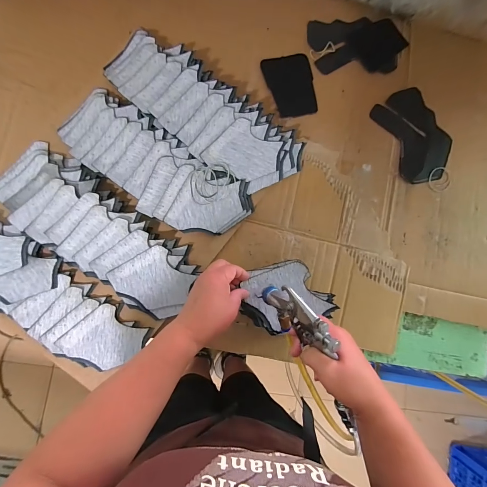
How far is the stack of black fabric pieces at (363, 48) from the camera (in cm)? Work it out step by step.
Edges: (308, 45), (408, 43)
Real size ≈ 20.6 cm
Apparent size = √((408 − 308)² + (45 − 43)²) = 100 px
Focal length ≈ 280 px
Depth = focal length × real size / apparent size = 280 × 20.6 / 100 = 57.7 cm
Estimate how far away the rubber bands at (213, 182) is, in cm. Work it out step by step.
Edges: (190, 181), (237, 181)
Real size ≈ 8.1 cm
Apparent size = 237 − 190 = 47 px
Depth = focal length × real size / apparent size = 280 × 8.1 / 47 = 48.3 cm
